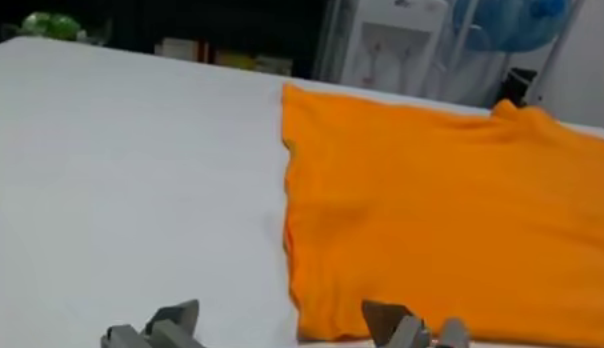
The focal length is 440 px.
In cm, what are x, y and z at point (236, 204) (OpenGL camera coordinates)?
(-5.3, -2.5, -34.9)

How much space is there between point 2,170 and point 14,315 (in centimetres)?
16.2

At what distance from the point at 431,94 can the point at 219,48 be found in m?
0.92

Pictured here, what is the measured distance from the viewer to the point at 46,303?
8.82 inches

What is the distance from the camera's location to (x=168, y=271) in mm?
267

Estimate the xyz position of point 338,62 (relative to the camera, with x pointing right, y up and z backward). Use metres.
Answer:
(0.122, 0.391, -1.603)

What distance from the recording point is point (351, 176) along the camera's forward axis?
16.75 inches

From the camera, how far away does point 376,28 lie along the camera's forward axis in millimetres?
1488

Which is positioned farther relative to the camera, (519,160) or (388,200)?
(519,160)

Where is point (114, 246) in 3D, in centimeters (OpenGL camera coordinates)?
(-12.4, -4.7, -27.7)

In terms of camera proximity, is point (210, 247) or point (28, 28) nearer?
point (210, 247)

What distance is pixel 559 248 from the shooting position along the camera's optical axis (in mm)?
378

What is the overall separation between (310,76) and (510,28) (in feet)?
2.34

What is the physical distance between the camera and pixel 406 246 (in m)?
0.34

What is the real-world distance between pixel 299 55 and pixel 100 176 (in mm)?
1567

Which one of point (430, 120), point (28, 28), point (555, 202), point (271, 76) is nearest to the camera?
point (555, 202)

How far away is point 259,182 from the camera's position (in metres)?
0.39

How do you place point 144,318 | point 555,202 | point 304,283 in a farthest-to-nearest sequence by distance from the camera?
point 555,202 > point 304,283 > point 144,318

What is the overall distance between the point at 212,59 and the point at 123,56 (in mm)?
1167

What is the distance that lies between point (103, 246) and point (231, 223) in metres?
0.09

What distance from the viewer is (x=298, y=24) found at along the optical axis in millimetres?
1794

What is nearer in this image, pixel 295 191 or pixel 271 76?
pixel 295 191

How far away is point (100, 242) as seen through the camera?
0.911 ft
